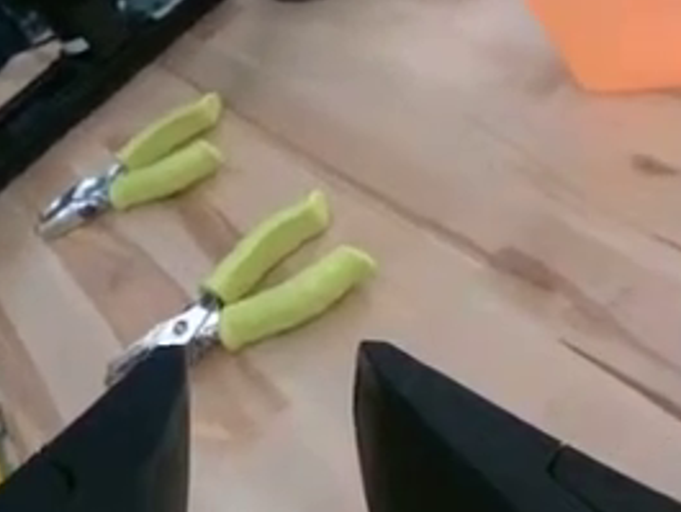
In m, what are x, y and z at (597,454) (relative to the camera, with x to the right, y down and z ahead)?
(0.083, 0.065, 0.294)

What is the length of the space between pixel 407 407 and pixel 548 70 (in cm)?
35.8

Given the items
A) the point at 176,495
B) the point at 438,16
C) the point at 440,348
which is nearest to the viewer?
the point at 176,495

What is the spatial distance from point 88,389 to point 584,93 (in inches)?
10.77

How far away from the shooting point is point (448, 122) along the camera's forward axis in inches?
16.81

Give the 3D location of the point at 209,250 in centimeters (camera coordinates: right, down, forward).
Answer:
(-7.0, -0.3, 43.8)

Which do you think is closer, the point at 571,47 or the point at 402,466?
the point at 402,466

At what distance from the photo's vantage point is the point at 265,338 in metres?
0.383

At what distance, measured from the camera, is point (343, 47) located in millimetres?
507

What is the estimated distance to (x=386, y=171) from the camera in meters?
0.422

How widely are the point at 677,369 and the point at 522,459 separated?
0.244 meters

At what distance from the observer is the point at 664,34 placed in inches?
14.15

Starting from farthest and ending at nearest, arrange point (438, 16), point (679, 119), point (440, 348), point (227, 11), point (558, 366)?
1. point (227, 11)
2. point (438, 16)
3. point (679, 119)
4. point (440, 348)
5. point (558, 366)

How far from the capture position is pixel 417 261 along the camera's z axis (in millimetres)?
377

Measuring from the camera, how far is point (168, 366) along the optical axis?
9.6 cm

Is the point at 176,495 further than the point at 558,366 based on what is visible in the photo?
No

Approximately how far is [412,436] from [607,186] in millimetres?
293

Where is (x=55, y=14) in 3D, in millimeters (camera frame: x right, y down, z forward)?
(-201, -171, 566)

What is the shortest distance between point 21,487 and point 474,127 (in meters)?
0.372

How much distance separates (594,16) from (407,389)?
30.7 cm

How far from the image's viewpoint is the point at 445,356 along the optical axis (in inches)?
13.39

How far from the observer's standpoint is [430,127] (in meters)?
0.431

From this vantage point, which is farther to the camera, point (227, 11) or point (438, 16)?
point (227, 11)
